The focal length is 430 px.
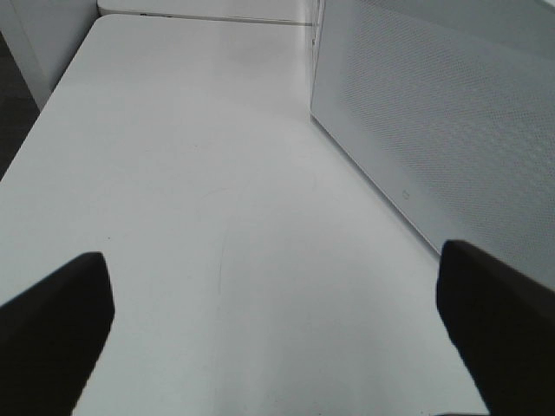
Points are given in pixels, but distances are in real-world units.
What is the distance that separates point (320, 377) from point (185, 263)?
0.522ft

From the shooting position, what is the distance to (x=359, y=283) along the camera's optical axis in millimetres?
401

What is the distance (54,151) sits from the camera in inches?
19.63

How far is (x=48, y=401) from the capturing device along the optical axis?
3.53 inches

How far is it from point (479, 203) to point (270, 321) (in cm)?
19.9

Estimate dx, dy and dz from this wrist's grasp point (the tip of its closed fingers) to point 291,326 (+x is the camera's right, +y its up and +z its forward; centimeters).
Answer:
(1.4, -8.7, 25.2)

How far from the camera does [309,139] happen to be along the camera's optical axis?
528mm

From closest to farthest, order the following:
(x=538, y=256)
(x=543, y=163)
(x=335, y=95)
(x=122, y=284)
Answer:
(x=543, y=163) → (x=538, y=256) → (x=122, y=284) → (x=335, y=95)

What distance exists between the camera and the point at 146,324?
0.368 meters

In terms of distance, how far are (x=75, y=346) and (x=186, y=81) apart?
53.5 cm

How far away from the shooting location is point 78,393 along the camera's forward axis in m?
0.103

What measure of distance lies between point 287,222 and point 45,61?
15.41 inches

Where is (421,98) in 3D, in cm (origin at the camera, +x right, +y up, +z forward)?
(12.2, 7.6, 36.2)

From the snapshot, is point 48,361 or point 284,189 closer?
point 48,361

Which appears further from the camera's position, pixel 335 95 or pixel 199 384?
pixel 335 95

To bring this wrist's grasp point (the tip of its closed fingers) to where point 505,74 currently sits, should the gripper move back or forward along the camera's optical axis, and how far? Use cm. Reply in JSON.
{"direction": "forward", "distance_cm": 16.5}

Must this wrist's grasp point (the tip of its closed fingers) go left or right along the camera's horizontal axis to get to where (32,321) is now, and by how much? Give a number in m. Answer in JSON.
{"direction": "left", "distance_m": 0.047}

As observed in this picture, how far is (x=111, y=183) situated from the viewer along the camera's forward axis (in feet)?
1.540

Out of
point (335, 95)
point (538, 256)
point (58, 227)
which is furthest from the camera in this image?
point (335, 95)

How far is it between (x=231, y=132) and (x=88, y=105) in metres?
0.191

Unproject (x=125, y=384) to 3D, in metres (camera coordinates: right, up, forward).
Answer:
(-0.117, -0.152, 0.336)

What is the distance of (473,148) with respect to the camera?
1.088 feet

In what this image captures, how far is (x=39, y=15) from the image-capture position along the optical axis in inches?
21.45

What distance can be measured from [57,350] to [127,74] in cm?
56.6

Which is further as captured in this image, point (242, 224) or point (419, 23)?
point (242, 224)

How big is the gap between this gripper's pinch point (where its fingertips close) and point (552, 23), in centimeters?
23.9

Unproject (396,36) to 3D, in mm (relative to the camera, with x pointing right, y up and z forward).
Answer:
(101, 128, 361)
